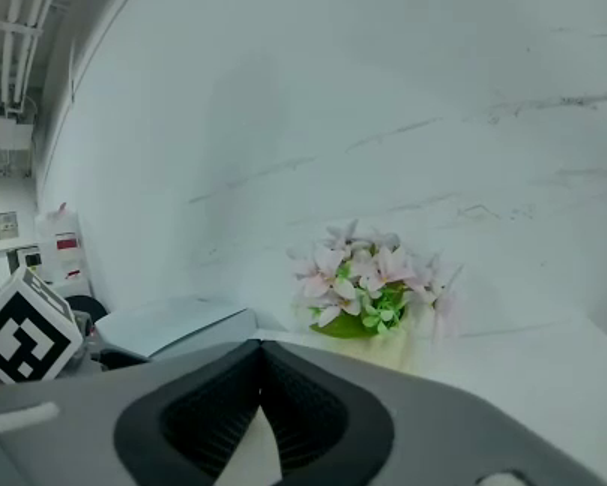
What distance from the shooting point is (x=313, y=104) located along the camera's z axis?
33.9cm

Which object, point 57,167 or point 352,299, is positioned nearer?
point 352,299

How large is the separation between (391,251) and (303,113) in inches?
10.23

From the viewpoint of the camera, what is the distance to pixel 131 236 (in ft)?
2.22

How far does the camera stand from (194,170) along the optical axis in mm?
480

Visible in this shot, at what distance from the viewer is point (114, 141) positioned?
25.58 inches

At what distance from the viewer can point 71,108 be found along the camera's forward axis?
36.90 inches

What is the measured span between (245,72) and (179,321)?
0.51 metres

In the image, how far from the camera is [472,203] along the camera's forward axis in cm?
27.6

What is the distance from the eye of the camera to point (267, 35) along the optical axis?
339 mm

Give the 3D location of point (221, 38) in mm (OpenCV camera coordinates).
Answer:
(-167, -466, 379)

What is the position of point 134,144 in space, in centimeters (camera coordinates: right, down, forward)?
(-55.4, -33.0, 58.3)

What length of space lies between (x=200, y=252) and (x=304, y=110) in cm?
39.6

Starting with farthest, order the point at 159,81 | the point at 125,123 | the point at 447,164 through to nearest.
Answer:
the point at 125,123 > the point at 159,81 > the point at 447,164

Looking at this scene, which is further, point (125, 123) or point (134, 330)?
point (125, 123)

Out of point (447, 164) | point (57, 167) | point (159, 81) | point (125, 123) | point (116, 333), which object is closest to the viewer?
point (447, 164)

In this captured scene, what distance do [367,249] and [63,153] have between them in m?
2.21

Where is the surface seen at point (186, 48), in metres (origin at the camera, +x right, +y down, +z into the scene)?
(-0.284, -0.512, 0.424)

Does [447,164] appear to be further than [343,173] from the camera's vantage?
No

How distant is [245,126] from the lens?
401mm

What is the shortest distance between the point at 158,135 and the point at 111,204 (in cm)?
45.9

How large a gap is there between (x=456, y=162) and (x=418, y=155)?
5.2 cm

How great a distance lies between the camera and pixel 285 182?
38.7 cm
